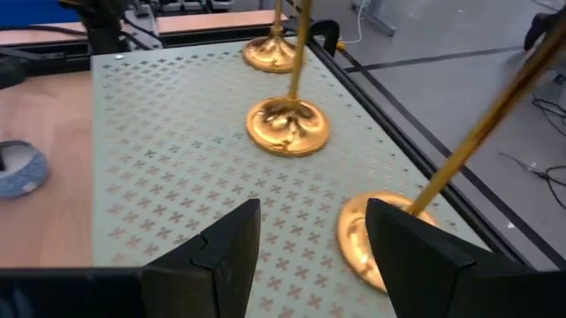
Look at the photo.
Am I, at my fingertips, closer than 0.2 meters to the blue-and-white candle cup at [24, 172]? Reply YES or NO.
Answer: NO
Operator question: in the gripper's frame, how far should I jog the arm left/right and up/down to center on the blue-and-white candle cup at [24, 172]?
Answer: 0.288 meters left, 0.062 meters down
